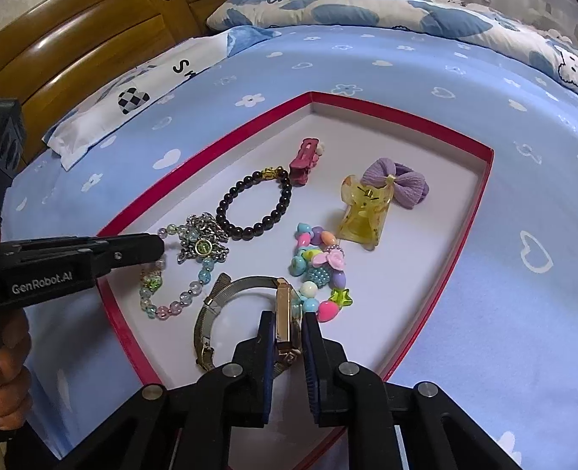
What's the distance to the spot at pixel (184, 51) from the camera position? About 552 millimetres.
How far does the camera sit from the spot at pixel (154, 102)? About 473 millimetres.
distance from camera to the spot at pixel (182, 105)? About 401 millimetres.
What is the distance between the camera and the spot at pixel (236, 420)? About 62 millimetres.
How far off is the spot at pixel (236, 420) from the spot at pixel (184, 51)? About 797 millimetres.
Measure the straight-line distance from the spot at pixel (429, 314) to the spot at pixel (154, 102). About 615 millimetres.
Depth of the spot at pixel (429, 314) from the viewer? About 103 millimetres.
depth from camera for the spot at pixel (422, 96) About 282 millimetres.
